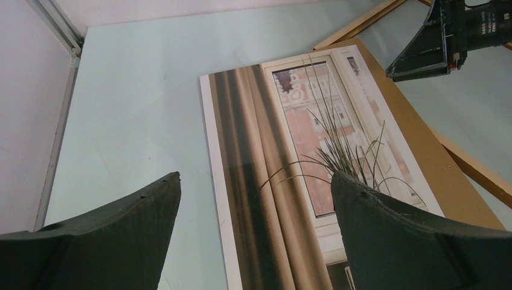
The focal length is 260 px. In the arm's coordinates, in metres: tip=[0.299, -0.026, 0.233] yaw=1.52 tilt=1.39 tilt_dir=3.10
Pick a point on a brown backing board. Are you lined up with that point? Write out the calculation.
Brown backing board: at (464, 208)
Going straight down, the gripper lands at: (260, 243)
Error right in the image: about 0.285 m
Error up in the image: about 0.046 m
Image right, in the arm's axes = (cos(yaw), sin(yaw)) = (cos(1.52), sin(1.52)) = (0.051, 0.999)
Image up, in the arm's axes = (-sin(yaw), cos(yaw)) = (-0.999, 0.051)
Move = error right * image right + error up * image up = 0.285 * (0.051, 0.999) + 0.046 * (-0.999, 0.051) = (-0.031, 0.287) m
New position = tip + move = (0.299, -0.026) + (-0.031, 0.287) = (0.268, 0.261) m
Distance to move = sqrt((-0.031)^2 + 0.287^2) = 0.289 m
Lined up (within 0.02 m)? 0.289 >= 0.02, so no
